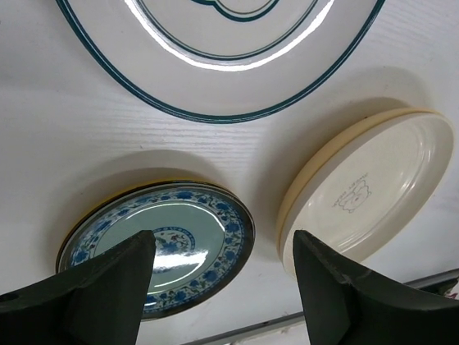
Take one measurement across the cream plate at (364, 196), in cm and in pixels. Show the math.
True span ~ 18.5 cm
Edge pixels: (286, 269), (446, 119)
Span in pixels = sqrt((446 - 286)**2 + (269 - 119)**2) = 219 px
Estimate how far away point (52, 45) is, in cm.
15.0
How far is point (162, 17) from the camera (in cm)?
16.1
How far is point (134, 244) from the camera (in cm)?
12.2
